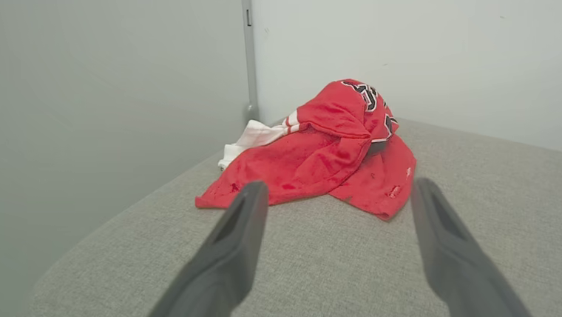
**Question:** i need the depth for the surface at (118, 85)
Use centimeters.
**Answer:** Looks like 65.4 centimeters.

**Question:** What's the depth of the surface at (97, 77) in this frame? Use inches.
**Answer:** Looks like 24.5 inches.

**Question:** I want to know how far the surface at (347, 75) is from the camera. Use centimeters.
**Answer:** It's 79.5 centimeters away.

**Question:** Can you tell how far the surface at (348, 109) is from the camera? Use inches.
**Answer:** Close to 15.5 inches.

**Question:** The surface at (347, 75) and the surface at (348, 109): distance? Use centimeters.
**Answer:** Just about 42.7 centimeters.

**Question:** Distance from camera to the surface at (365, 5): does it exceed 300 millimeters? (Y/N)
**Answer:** Y

